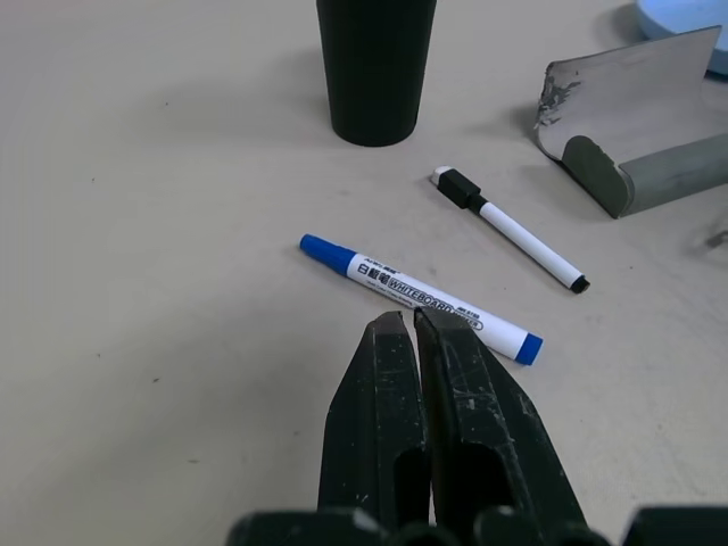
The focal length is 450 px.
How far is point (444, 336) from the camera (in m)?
0.081
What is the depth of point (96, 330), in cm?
17.3
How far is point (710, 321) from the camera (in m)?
0.179
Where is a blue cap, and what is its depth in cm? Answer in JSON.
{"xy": [334, 256], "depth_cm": 19.0}
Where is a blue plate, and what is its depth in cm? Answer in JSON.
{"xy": [658, 22], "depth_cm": 30.5}
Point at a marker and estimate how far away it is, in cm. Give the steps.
Pixel: (498, 334)
Opposite edges: (302, 237), (537, 354)
Size in the image = sqrt((537 - 302)^2 + (354 - 237)^2) = 263 px
True size: about 10.6 cm
Distance = focal length * true size / size in the image = 450 * 10.6 / 263 = 18.1 cm
